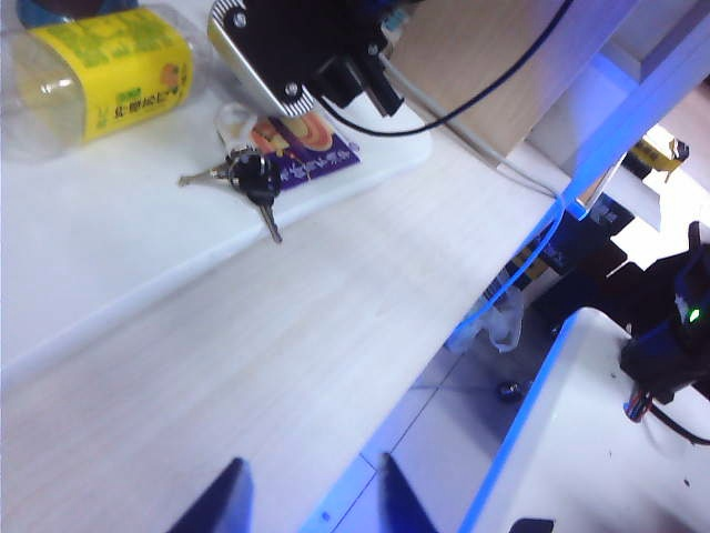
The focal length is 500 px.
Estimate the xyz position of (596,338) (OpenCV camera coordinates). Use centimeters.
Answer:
(23.2, 7.0, 50.8)

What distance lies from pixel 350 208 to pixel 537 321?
1.394 meters

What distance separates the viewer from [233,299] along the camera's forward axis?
36.6 cm

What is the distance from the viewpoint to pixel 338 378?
1.201 ft

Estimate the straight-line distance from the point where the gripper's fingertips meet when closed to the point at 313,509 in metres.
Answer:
0.237

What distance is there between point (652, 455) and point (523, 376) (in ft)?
3.786

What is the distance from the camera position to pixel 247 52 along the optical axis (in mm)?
292

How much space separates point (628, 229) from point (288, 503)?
4.096 ft

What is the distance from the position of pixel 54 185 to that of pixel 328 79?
0.595 feet

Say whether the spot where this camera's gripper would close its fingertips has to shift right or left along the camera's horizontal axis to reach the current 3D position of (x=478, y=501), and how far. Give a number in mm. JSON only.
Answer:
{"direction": "right", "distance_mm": 90}

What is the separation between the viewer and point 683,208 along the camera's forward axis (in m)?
2.682

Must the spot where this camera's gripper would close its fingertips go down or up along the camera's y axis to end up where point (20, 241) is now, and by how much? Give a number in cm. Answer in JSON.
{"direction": "up", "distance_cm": 5.2}

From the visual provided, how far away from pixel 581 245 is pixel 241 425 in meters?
1.201

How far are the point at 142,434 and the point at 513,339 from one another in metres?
1.344

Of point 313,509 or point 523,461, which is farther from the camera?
point 523,461

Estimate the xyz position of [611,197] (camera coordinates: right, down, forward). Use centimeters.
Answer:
(59.0, -16.9, 120.8)

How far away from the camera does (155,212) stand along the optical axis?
31.1cm

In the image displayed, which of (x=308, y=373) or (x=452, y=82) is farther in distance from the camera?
(x=452, y=82)

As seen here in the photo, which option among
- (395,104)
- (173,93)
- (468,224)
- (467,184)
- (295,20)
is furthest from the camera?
(467,184)

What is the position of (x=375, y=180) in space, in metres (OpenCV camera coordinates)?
(0.009, -0.076, 0.436)

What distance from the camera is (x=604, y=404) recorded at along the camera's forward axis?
1.484ft

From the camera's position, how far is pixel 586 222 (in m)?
1.273

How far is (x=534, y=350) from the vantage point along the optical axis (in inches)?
64.90

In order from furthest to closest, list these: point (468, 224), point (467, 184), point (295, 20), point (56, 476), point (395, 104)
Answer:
1. point (467, 184)
2. point (468, 224)
3. point (395, 104)
4. point (295, 20)
5. point (56, 476)

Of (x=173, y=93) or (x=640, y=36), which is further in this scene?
(x=640, y=36)

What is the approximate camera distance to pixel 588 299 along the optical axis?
1490mm

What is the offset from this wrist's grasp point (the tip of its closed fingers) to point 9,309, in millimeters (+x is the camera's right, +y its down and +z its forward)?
(-161, -18, 147)
